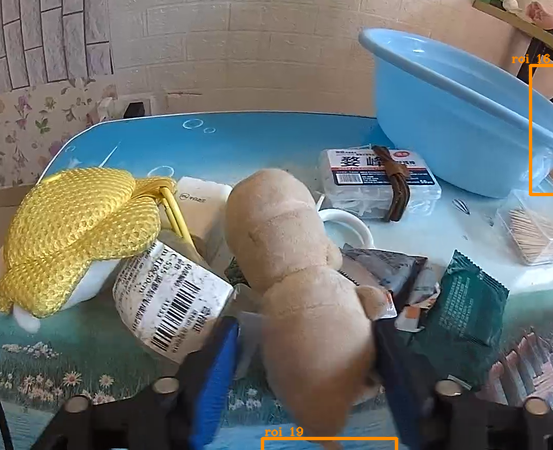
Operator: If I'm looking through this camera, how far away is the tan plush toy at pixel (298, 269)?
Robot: 4.5 inches.
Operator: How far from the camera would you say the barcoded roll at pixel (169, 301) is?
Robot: 4.4 inches.
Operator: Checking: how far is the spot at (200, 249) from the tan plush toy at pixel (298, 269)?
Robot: 2.5 inches.
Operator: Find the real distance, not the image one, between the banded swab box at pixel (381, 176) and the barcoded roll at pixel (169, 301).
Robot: 6.0 inches.
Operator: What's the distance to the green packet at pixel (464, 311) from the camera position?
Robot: 5.9 inches.
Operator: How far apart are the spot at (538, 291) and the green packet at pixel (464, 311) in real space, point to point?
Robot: 3.7 inches.
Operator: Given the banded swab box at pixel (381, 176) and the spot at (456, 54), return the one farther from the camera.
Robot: The spot at (456, 54).
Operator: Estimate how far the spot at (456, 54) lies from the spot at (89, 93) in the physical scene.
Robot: 33.1 inches.
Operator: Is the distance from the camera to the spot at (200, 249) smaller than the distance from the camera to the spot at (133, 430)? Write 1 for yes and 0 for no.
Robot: 0
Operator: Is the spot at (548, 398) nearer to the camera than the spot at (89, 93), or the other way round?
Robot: The spot at (548, 398).
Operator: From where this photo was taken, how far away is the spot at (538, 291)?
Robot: 6.9 inches.
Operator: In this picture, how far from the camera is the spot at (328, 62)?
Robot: 27.7 inches.
